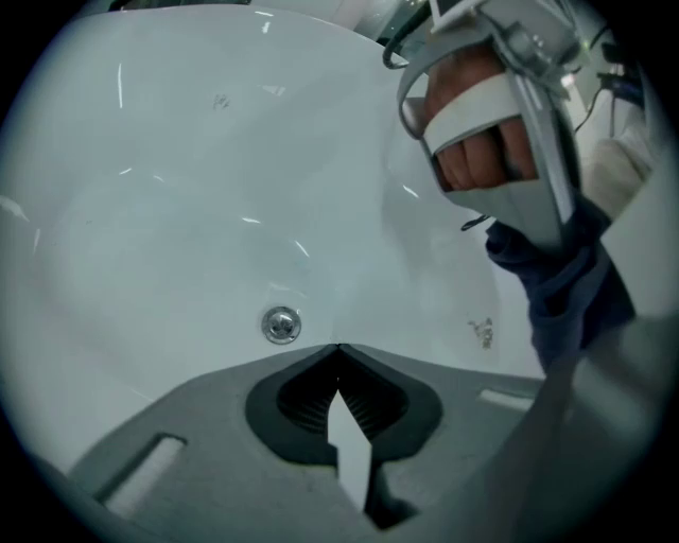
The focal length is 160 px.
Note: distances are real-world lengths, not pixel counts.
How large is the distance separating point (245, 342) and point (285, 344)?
0.073 meters

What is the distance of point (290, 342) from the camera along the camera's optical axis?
273 mm

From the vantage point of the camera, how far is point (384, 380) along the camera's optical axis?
6.3 centimetres

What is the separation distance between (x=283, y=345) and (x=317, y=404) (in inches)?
8.35

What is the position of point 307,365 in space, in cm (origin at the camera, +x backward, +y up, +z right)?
(-7.6, -4.9, -1.7)

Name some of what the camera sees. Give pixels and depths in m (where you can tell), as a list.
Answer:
- cloth [562, 285]
- drain [279, 325]: 0.276 m

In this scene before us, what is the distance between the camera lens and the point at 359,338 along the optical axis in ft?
0.963

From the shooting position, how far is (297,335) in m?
0.281

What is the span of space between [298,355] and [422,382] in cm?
6.8

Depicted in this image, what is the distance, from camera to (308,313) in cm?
29.9

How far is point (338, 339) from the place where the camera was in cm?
29.5

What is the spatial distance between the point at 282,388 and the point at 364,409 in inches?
2.31

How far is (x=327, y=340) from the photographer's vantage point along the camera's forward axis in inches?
11.58

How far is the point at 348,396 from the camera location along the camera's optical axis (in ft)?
0.319

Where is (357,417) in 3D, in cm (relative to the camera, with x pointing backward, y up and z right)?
(-8.9, -10.3, 1.2)
